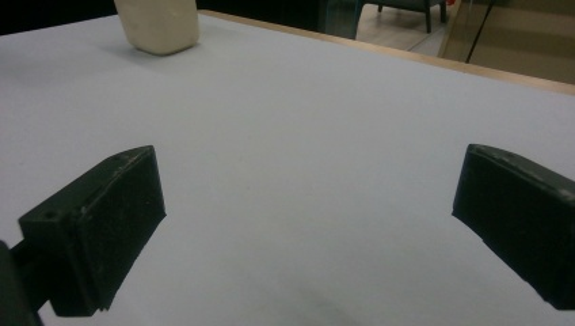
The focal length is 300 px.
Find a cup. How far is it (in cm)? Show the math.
Location: (157, 25)
Edges: (124, 27), (198, 27)
Size in pixels = 198 - 124 = 74 px
Real size ≈ 9.5 cm
Depth = focal length × real size / size in pixels = 300 × 9.5 / 74 = 38.5 cm
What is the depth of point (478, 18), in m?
1.256
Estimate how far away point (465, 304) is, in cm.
13.7
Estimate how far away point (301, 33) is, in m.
0.537
